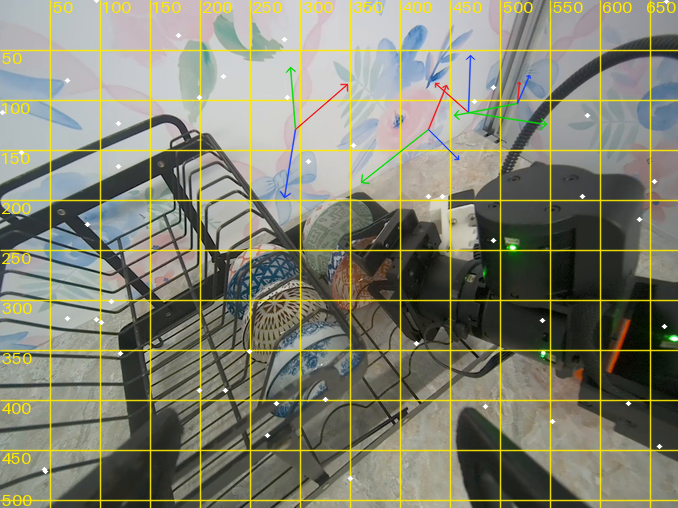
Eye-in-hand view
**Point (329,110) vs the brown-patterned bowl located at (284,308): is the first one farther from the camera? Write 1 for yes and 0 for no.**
1

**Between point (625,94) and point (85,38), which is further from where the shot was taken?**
Point (625,94) lies farther out.

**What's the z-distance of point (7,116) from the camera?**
It's 285 mm away.

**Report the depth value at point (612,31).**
479 mm or so.

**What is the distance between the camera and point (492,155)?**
610 mm, roughly.

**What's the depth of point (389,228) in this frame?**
Roughly 256 mm.

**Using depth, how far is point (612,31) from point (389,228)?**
About 528 mm.

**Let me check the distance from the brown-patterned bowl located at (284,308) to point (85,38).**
They're about 343 mm apart.

